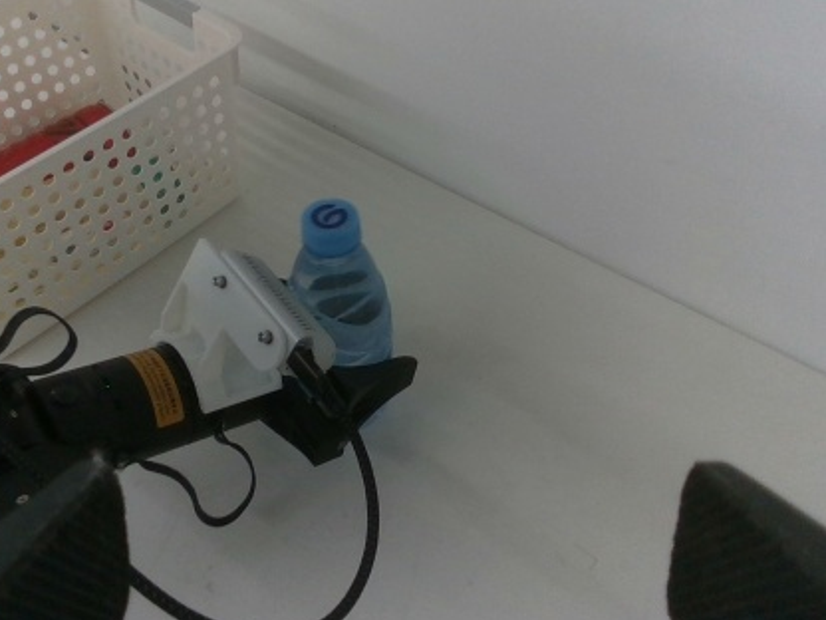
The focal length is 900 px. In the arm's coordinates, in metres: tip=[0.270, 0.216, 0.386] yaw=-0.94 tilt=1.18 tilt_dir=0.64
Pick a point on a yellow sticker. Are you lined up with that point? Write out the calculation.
Yellow sticker: pixel (157, 390)
Where the gripper would land if lowered straight down: below the picture
Gap right in the picture ≈ -0.109 m
Gap up in the picture ≈ 0.234 m
Picture right, in the arm's axes = (cos(yaw), sin(yaw)) = (cos(-0.94), sin(-0.94)) = (0.590, -0.808)
Picture up, in the arm's axes = (-sin(yaw), cos(yaw)) = (0.808, 0.590)
Move = gap right × picture right + gap up × picture up = -0.109 × (0.590, -0.808) + 0.234 × (0.808, 0.590) = (0.125, 0.226) m
Goal = tip + move = (0.270, 0.216) + (0.125, 0.226) = (0.395, 0.442) m
Length of the move = √(0.125² + 0.226²) = 0.258 m
Lined up (within 0.02 m)? 0.258 ≥ 0.02, so no
